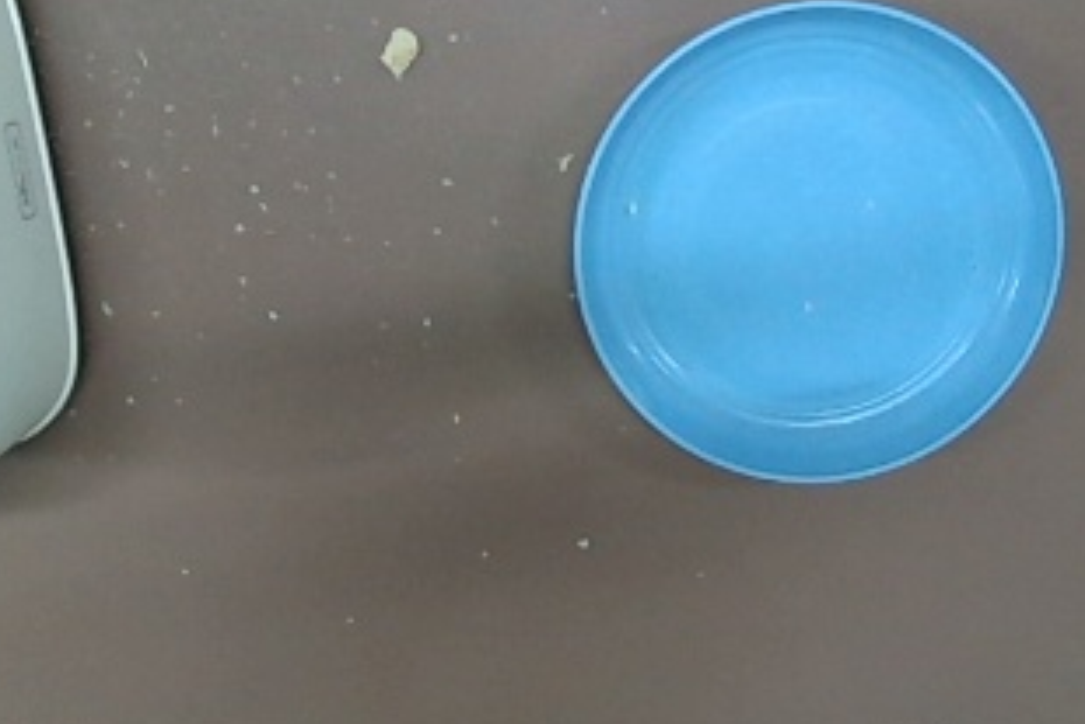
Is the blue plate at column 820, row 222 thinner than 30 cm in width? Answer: Yes
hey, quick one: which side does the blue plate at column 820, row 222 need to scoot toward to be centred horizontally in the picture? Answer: Left
